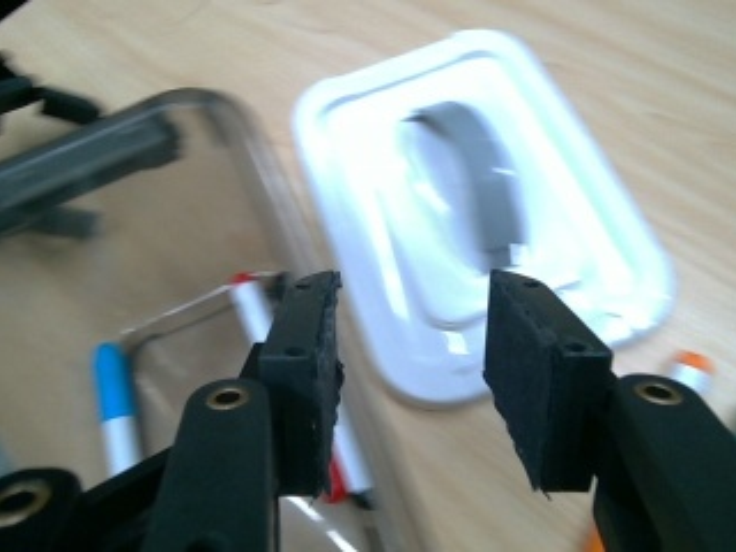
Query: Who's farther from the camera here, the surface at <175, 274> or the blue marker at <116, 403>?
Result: The surface at <175, 274> is further away.
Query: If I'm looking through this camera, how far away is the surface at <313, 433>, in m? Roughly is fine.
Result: Roughly 0.07 metres from the viewpoint.
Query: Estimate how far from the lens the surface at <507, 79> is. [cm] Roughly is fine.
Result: The surface at <507, 79> sits about 34 centimetres away.
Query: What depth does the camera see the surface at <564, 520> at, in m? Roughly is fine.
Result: Roughly 0.23 metres.
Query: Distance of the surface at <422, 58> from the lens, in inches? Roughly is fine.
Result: 14 inches.
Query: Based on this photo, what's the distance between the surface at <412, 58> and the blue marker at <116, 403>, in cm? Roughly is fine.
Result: That's roughly 29 centimetres.
